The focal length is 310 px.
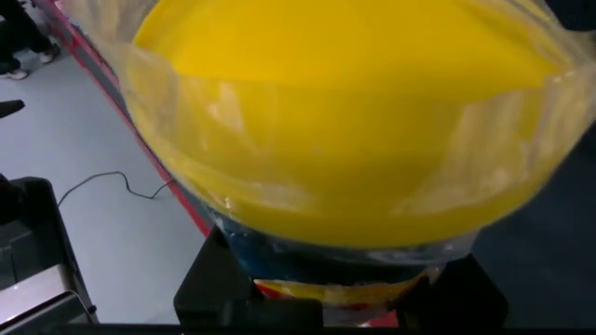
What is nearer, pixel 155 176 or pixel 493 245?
pixel 493 245

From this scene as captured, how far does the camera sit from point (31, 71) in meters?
2.060

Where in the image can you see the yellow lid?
[345,102]

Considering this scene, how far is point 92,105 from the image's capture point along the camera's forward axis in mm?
1795

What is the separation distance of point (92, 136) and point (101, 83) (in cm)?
41.3

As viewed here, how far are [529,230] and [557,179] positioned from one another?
81mm

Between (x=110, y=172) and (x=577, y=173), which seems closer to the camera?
(x=577, y=173)

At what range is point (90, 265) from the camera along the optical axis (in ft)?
4.142

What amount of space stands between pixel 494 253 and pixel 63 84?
2424 millimetres

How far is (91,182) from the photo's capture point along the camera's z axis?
4.890 feet

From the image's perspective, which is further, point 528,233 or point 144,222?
point 144,222

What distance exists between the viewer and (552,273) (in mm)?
268

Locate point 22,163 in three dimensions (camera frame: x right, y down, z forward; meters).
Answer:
(-1.431, -0.033, 1.617)

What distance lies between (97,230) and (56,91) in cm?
112.7

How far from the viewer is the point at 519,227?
0.296 metres

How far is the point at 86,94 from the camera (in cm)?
186.3

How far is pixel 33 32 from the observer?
6.369 feet

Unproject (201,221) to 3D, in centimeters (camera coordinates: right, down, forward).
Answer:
(-38.2, 20.9, 124.6)
